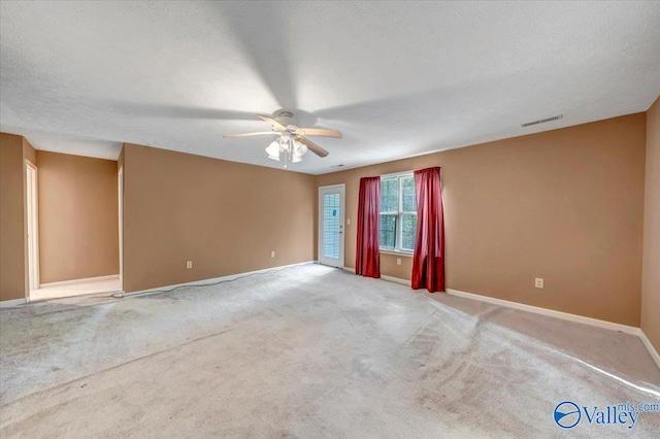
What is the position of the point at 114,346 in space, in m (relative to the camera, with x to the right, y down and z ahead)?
(-2.04, 1.21, 2.38)

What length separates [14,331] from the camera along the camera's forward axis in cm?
267

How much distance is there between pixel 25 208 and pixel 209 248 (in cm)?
244

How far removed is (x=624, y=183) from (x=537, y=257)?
3.71ft

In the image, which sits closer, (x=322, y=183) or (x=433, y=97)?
(x=433, y=97)

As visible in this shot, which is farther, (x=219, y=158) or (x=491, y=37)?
(x=219, y=158)

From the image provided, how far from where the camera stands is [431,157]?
431 centimetres

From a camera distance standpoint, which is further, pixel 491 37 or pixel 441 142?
pixel 441 142

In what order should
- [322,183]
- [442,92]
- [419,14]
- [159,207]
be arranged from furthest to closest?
[322,183], [159,207], [442,92], [419,14]

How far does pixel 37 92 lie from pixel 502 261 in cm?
546

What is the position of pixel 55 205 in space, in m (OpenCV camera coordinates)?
(-4.79, -0.24, 4.38)

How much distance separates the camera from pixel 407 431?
1461 mm

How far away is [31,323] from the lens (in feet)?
9.43

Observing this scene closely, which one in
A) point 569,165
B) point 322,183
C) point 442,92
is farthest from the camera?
point 322,183

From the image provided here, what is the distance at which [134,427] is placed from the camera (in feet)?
4.83

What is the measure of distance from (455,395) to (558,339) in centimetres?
165

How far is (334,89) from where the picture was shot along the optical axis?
6.98 ft

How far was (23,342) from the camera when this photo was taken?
8.01 ft

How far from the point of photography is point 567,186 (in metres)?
3.03

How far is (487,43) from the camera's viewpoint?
1.58m

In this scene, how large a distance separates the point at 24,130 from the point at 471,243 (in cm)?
632

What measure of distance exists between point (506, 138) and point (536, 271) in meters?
1.83

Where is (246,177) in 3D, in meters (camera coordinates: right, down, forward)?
(-1.70, -0.85, 5.14)
